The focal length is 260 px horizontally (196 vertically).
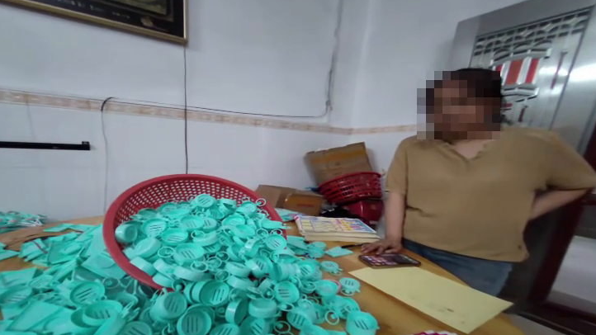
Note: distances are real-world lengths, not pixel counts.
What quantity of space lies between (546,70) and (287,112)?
4.506ft

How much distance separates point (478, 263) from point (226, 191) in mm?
784

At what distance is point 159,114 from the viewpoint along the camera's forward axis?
5.202 ft

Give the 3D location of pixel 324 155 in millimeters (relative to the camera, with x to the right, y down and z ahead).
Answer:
(192, -113, 2017)

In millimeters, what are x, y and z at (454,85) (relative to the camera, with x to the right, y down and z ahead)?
(446, -308, 867)

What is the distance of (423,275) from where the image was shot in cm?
67.8

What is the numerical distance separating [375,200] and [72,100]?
6.728 feet

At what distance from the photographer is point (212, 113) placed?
1708 millimetres

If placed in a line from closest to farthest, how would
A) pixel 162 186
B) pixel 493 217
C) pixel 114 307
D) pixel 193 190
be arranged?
1. pixel 114 307
2. pixel 162 186
3. pixel 193 190
4. pixel 493 217

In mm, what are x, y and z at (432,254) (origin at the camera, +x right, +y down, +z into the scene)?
(418, 364, 829)

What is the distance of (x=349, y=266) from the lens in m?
0.688

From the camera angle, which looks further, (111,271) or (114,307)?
(111,271)

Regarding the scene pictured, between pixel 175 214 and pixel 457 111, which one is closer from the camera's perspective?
pixel 175 214

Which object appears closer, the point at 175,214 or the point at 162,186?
the point at 175,214

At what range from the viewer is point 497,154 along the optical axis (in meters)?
0.862

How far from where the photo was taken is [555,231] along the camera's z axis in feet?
5.358

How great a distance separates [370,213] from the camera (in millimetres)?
1977

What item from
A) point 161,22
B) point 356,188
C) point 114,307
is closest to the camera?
point 114,307

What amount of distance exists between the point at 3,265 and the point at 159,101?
1285mm

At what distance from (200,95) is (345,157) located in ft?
3.773

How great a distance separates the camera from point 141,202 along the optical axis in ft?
1.823

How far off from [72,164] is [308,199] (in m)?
1.406

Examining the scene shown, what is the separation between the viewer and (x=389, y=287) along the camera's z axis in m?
0.593
